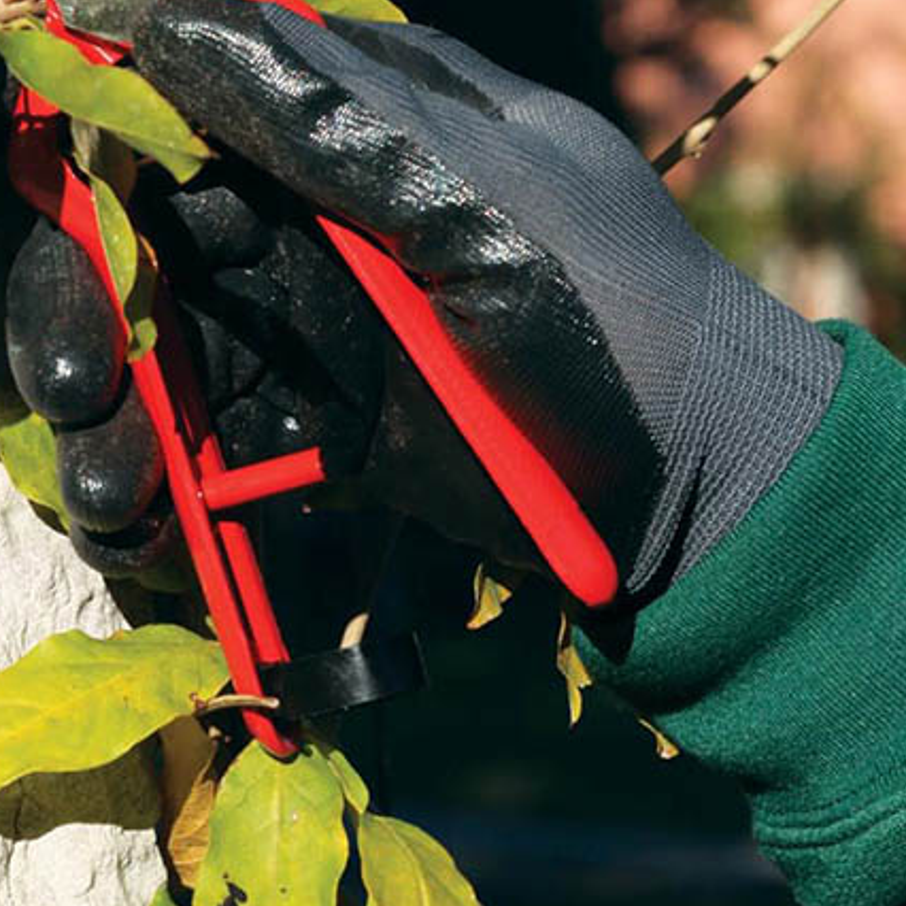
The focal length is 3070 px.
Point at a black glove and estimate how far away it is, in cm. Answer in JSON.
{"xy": [496, 275], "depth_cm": 49.8}
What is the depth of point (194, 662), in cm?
52.5
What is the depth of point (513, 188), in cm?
50.5
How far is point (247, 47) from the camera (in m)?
0.490
